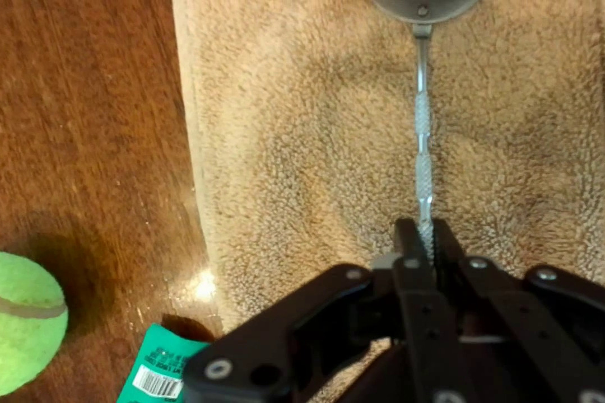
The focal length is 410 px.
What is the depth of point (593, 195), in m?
0.183
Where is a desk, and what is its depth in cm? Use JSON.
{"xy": [83, 140], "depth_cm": 19.8}
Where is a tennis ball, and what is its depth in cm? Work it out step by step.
Pixel: (21, 325)
Endpoints: (25, 257), (25, 383)
Span in pixels = 383 − 257 = 126 px
True span ≈ 5.4 cm
Distance = focal length × true span ÷ span in pixels = 410 × 5.4 ÷ 126 = 17.6 cm
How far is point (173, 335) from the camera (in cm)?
19.8
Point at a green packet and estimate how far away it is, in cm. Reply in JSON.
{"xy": [158, 364], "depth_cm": 19.8}
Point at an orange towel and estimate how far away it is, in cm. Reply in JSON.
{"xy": [319, 145], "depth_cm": 18.9}
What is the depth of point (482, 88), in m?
0.183
